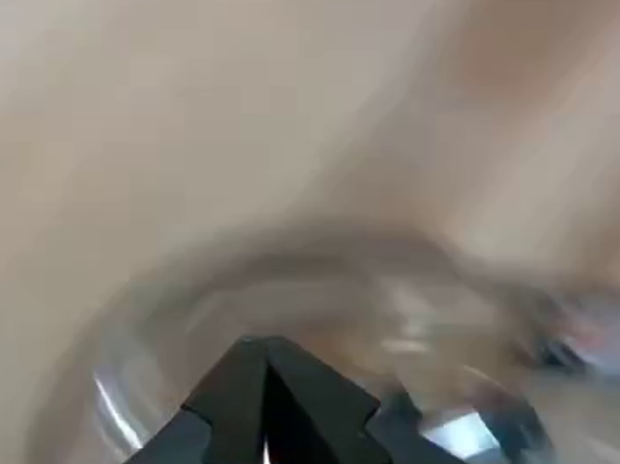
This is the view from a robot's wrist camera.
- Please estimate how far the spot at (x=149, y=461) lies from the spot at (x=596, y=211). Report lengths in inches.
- Roughly 6.4 in.
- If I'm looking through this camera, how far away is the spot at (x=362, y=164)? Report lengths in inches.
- Roughly 6.8 in.
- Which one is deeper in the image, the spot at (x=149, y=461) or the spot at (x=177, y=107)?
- The spot at (x=177, y=107).
